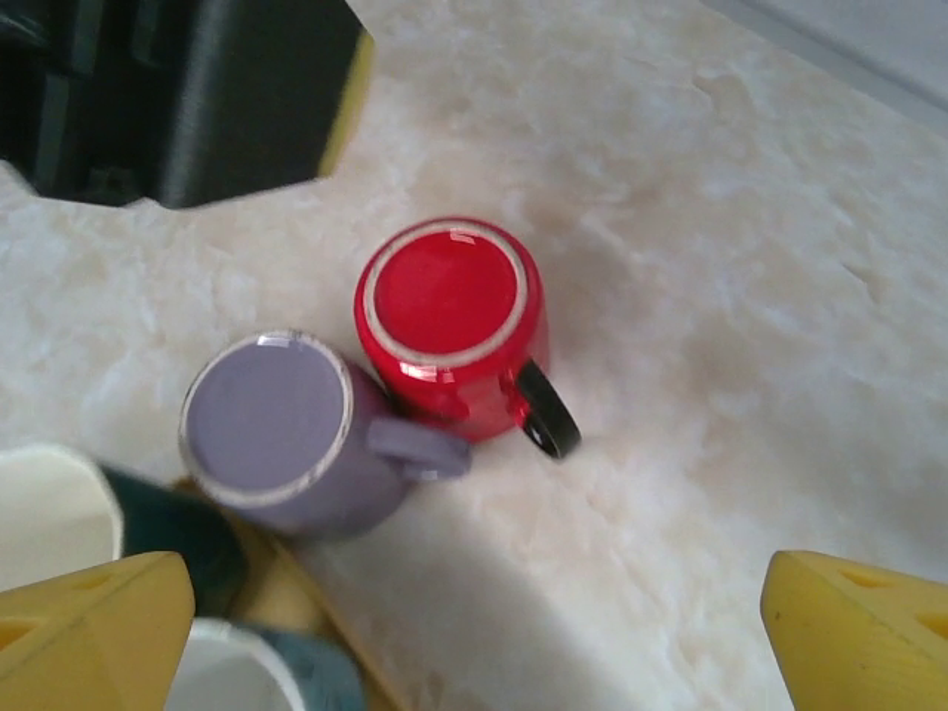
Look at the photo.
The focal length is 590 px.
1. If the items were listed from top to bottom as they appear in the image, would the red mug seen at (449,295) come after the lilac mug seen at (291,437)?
No
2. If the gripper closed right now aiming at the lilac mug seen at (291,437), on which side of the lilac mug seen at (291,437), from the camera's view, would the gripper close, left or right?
Right
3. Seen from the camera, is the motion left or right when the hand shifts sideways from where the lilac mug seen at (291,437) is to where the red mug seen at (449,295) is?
Right
